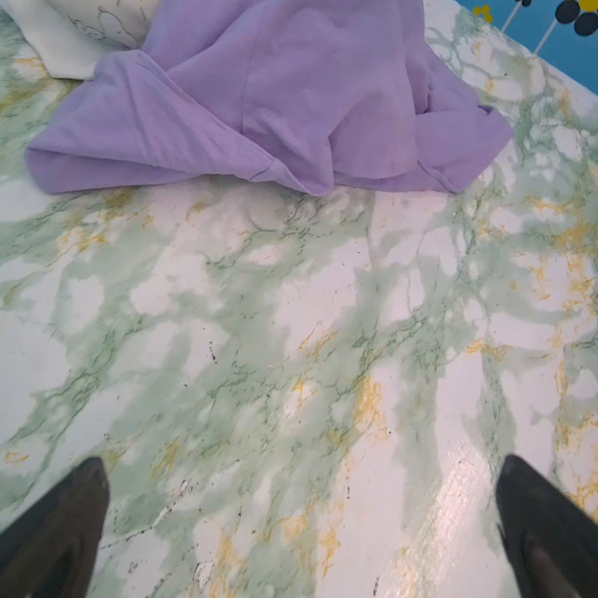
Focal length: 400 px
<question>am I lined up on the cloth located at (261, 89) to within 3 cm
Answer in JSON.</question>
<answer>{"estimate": false}</answer>
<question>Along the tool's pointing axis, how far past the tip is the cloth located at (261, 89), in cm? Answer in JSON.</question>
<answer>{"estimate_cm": 21.9}</answer>
